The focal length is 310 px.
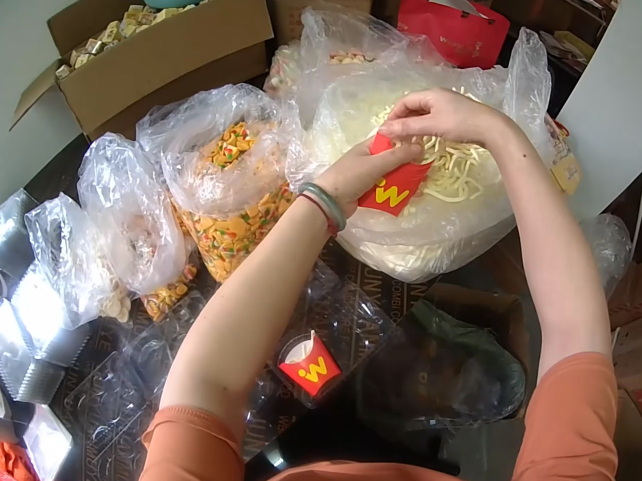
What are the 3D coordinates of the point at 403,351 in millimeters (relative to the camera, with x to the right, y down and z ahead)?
(248, 334, 876)

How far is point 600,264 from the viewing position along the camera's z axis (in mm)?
905

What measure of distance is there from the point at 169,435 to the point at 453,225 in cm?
36.7

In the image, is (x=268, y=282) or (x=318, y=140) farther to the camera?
(x=318, y=140)

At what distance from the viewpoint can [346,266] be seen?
575mm

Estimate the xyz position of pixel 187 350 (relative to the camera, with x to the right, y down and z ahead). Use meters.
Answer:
(-0.119, 0.093, 0.242)

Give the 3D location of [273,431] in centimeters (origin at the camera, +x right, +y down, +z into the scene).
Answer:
(-8.5, 30.5, 43.1)

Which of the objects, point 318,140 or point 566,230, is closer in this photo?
point 566,230

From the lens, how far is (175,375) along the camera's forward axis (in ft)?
0.758

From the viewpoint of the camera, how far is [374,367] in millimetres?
859

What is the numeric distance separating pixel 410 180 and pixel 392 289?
256 mm

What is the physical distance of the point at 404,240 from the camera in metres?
0.354

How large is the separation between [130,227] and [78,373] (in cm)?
34.3

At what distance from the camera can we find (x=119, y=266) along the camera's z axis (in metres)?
0.512

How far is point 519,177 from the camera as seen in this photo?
0.803 ft

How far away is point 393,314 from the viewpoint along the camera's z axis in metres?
0.528

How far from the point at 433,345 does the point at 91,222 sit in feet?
2.746

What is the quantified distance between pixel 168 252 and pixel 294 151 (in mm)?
258

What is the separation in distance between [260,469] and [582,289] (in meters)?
0.677

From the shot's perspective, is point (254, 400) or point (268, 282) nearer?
point (268, 282)

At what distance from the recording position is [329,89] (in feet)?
1.422
